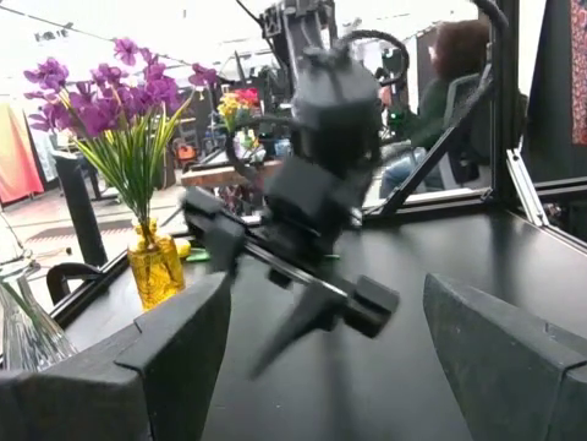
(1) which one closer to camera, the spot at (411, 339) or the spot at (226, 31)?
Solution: the spot at (411, 339)
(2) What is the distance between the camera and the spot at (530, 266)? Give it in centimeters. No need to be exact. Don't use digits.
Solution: fifty-one centimetres
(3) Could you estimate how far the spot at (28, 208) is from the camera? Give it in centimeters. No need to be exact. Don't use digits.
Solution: four hundred seventy centimetres
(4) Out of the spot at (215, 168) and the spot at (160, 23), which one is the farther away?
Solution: the spot at (160, 23)
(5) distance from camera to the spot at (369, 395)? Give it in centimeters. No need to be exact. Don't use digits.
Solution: thirty-four centimetres
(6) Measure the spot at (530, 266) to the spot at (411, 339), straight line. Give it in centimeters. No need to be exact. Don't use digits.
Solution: twenty-three centimetres
